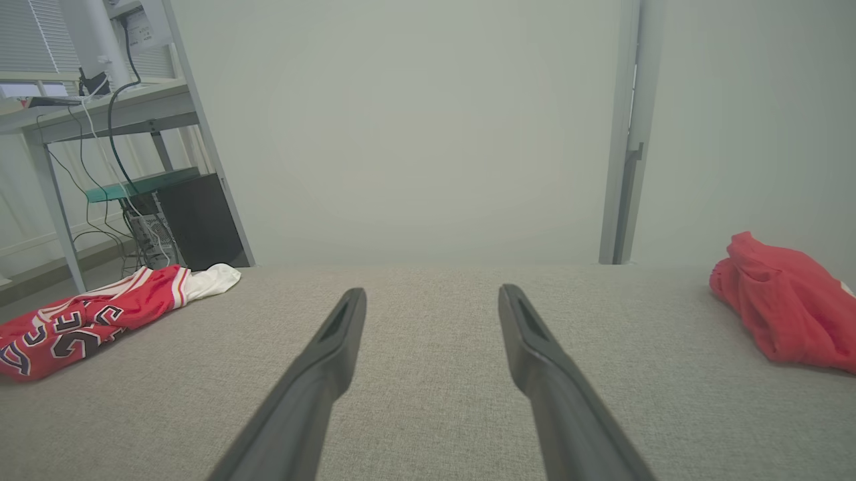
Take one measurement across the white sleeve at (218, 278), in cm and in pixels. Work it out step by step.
Physical size ≈ 8.8 cm
Endpoints: (184, 292), (238, 271)
Size in the image = √((238 − 184)² + (292 − 271)²) = 58 px
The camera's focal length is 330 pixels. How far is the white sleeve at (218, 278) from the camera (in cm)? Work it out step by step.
Distance from the camera = focal length × physical size ÷ size in the image = 330 × 8.8 ÷ 58 = 50.1 cm
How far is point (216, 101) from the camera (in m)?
0.81
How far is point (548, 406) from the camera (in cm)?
6.9
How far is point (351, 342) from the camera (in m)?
0.09
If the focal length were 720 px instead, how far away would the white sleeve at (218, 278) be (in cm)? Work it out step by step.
Distance from the camera = focal length × physical size ÷ size in the image = 720 × 8.8 ÷ 58 = 109.2 cm
